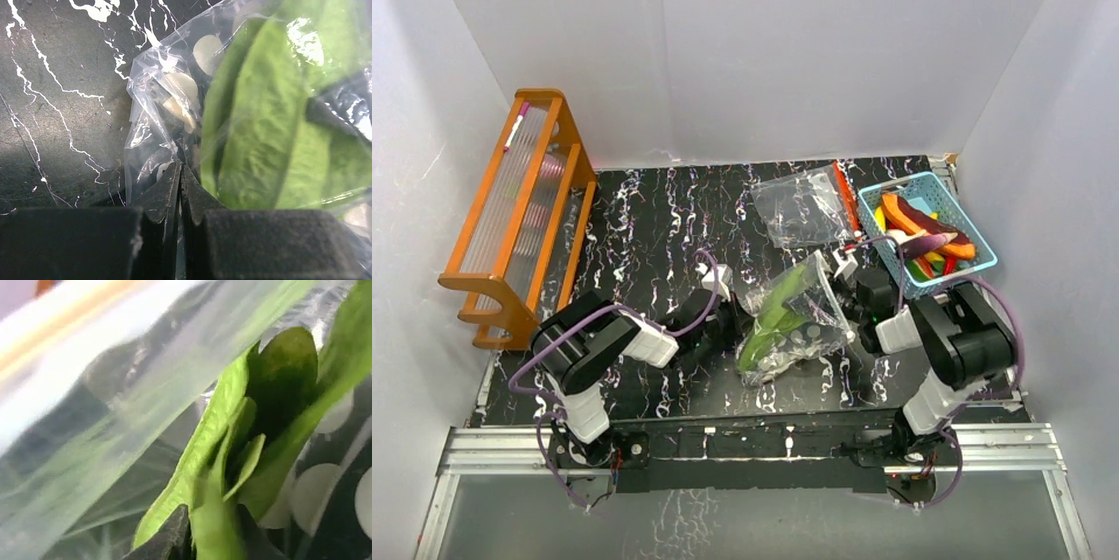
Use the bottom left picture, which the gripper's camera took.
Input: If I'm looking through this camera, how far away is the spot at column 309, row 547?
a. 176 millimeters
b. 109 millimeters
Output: a
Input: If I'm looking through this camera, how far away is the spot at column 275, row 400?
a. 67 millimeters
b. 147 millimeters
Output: b
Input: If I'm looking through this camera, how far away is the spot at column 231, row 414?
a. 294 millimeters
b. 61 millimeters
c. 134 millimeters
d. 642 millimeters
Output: c
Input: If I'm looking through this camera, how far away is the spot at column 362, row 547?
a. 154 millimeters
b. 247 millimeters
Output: a
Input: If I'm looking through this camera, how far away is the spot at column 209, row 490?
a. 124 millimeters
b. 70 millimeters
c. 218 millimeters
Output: a
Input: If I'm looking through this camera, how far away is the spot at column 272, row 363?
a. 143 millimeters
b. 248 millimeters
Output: a
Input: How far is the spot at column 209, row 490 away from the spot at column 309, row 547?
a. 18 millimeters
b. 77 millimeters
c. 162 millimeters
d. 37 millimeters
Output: b
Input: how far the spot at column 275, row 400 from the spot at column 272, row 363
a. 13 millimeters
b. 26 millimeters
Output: a
